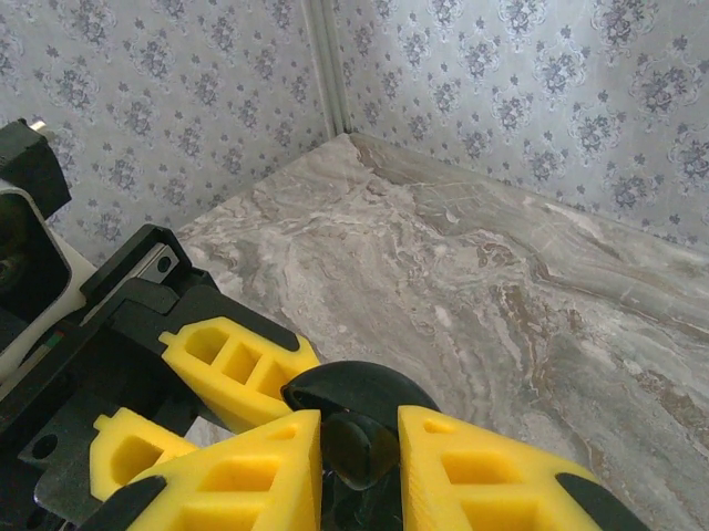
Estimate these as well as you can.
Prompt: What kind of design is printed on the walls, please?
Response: The walls have a repeating floral design with small bouquets and scattered sprigs.

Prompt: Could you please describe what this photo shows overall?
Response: Yellow, ribbed gripper fingers and black mechanical parts fill the lower and left areas of the view, with a dark, rounded object between the fingers. Behind them is a bare surface that runs back to a corner where two papered walls meet.

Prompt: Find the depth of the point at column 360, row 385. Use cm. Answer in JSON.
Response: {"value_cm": 10.2}

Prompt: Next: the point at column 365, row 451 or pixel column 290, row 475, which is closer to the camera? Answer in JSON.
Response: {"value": "pixel column 290, row 475"}

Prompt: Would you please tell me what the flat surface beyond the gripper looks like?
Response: A grey-brown, marble-look surface

